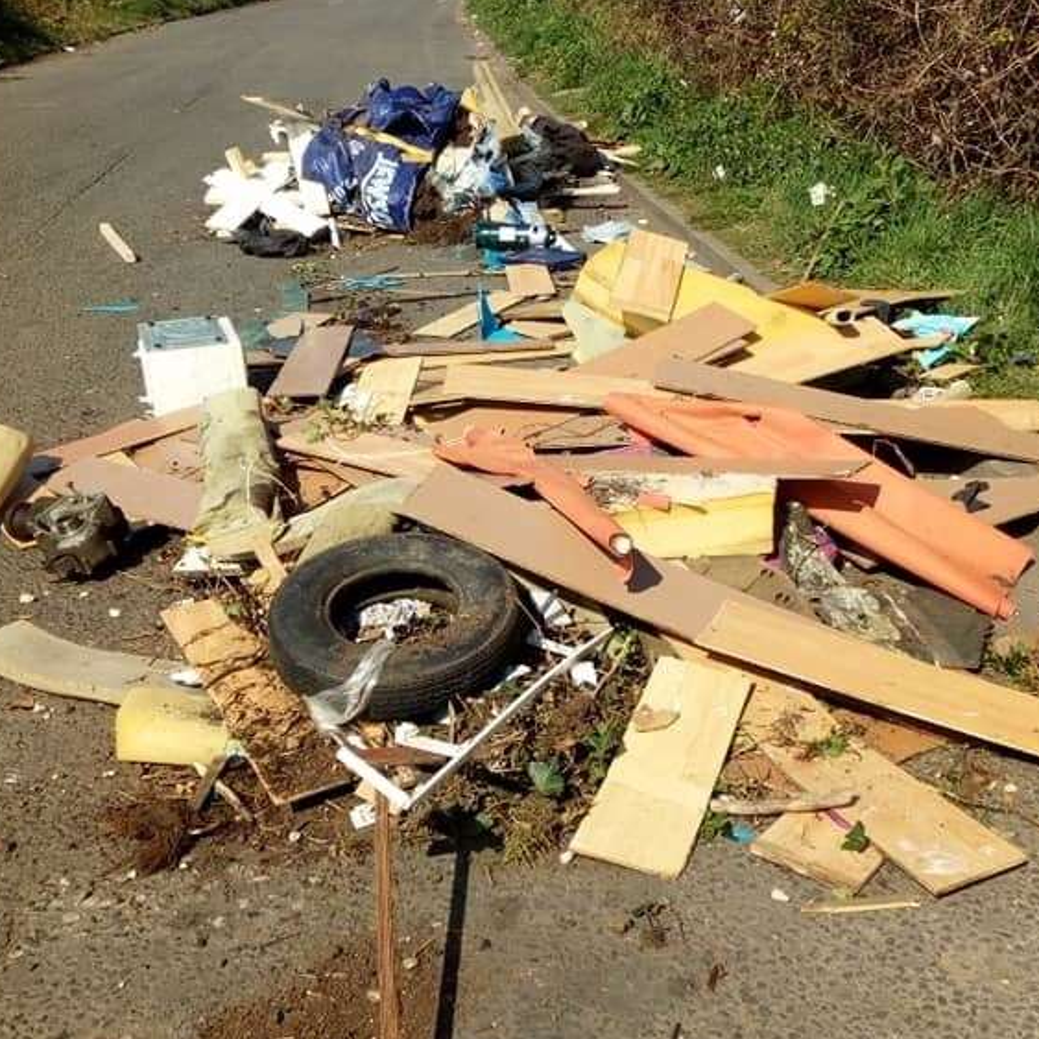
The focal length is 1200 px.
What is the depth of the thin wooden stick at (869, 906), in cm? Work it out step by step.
Edges: (801, 912), (920, 903)
Actual span ≈ 28.2 cm
Apparent span = √((920 - 801)² + (912 - 903)²) = 119 px
Depth = focal length × actual span / apparent span = 1200 × 28.2 / 119 = 284.4 cm
